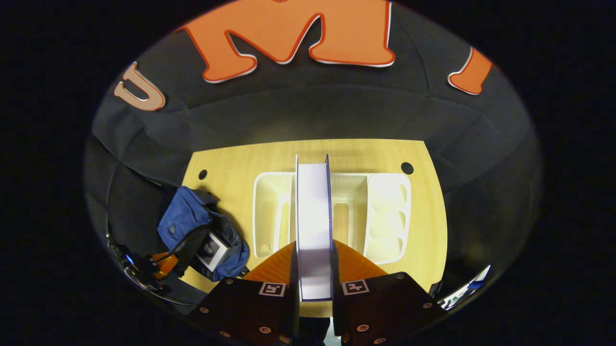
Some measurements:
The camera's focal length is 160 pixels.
Q: How far does the camera sit from the cream bookshelf at x=385, y=211?
A. 54 centimeters B. 28 centimeters
A: B
Q: Which is closer to the camera if you compare the point at x=387, y=210 and the schoolbag at x=192, y=226?
A. the point at x=387, y=210 B. the schoolbag at x=192, y=226
A: A
Q: Less than 30 centimeters between the lens and the point at x=318, y=159?
A. Yes B. No
A: B
Q: Give me the range from the camera to the book at x=211, y=251.
A. 18 centimeters B. 38 centimeters C. 80 centimeters D. 168 centimeters
A: B
